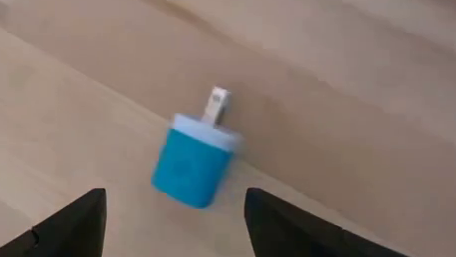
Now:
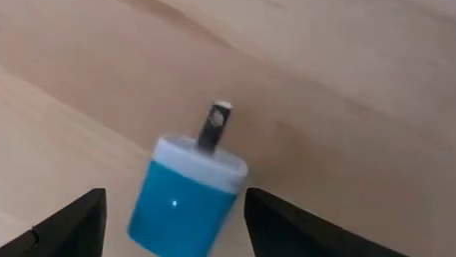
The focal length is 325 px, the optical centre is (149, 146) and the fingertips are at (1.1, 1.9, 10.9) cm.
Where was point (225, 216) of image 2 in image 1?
[225, 169]
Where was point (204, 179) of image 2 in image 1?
[208, 140]
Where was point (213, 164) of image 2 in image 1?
[215, 131]
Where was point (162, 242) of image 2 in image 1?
[177, 189]
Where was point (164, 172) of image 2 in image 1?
[179, 137]
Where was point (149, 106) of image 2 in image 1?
[168, 89]
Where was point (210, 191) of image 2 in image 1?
[213, 150]
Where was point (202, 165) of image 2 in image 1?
[207, 131]
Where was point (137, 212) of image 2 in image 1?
[158, 168]
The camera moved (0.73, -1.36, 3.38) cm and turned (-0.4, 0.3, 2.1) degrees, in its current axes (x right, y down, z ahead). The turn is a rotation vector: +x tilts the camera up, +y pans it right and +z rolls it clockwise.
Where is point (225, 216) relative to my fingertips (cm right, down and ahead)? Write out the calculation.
Same point in image 1: (225, 169)
Lens distortion: small
With the camera's turn undone = (225, 169) rotated by (0.4, -0.3, -2.1) degrees = (224, 164)
Parallax in y = 164 - 216 = -52 px
Pixels from centre = 164 - 146 = 18 px
Depth = (focal length * move down - pixels from centre * move ahead) / parallax = (325 * (-1.36) - 18 * 3.38) / (-52) = (-442 - 60.84) / (-52) = -502.84 / (-52) = 9.7 cm
Right of the camera = (x - centre x) * depth / focal length = (225 - 149) * 9.7 / 325 = 2.3 cm
Down from the camera = (y - centre y) * depth / focal length = (216 - 146) * 9.7 / 325 = 2.1 cm
From the fingertips = (right, down, depth) - fingertips = (2.3, 2.1, 9.7) - (1.1, 1.9, 10.9) = (1.2, 0.2, -1.2) cm
Between the fingers? yes
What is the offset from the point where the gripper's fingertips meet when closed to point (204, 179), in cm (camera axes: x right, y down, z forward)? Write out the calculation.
Same point in image 1: (208, 140)
Lens distortion: small
With the camera's turn undone = (208, 140) rotated by (0.4, -0.3, -2.1) degrees = (206, 136)
Parallax in y = 136 - 179 = -43 px
Pixels from centre = 136 - 146 = -10 px
Depth = (focal length * move down - pixels from centre * move ahead) / parallax = (325 * (-1.36) - (-10) * 3.38) / (-43) = (-442 - (-33.8)) / (-43) = -408.2 / (-43) = 9.5 cm
Right of the camera = (x - centre x) * depth / focal length = (204 - 149) * 9.5 / 325 = 1.6 cm
Down from the camera = (y - centre y) * depth / focal length = (179 - 146) * 9.5 / 325 = 1.0 cm
From the fingertips = (right, down, depth) - fingertips = (1.6, 1.0, 9.5) - (1.1, 1.9, 10.9) = (0.5, -0.9, -1.4) cm
Between the fingers? maybe
